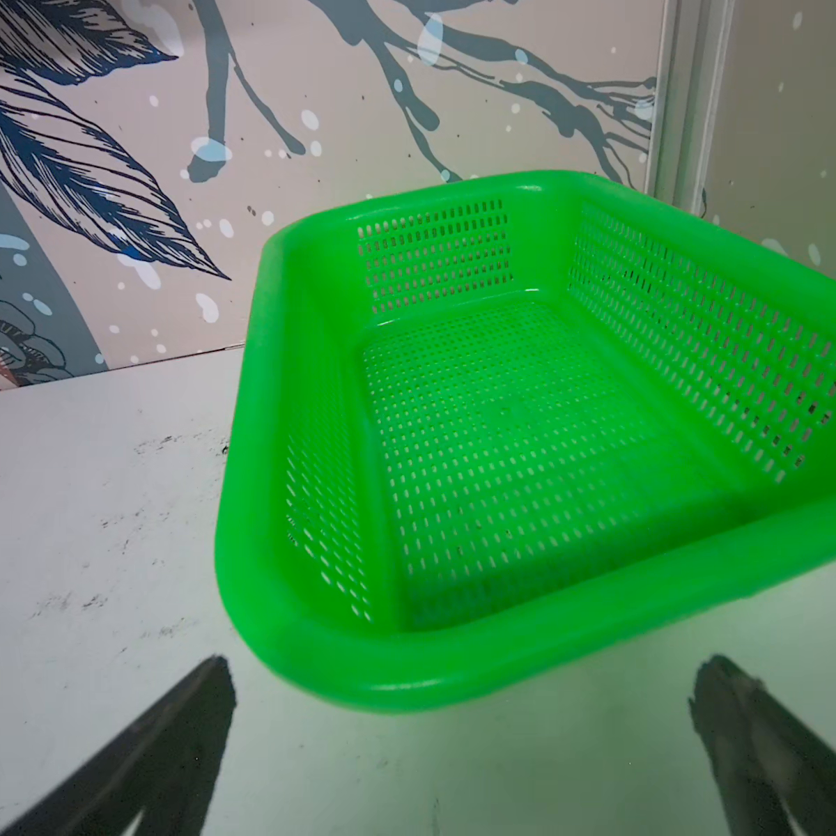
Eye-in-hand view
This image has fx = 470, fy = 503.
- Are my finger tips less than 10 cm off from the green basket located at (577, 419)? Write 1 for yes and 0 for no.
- 0
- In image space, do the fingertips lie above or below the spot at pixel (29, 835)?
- above
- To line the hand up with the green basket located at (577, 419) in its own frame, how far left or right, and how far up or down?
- 7.6 cm to the right, 5.5 cm down
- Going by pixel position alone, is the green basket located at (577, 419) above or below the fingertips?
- above
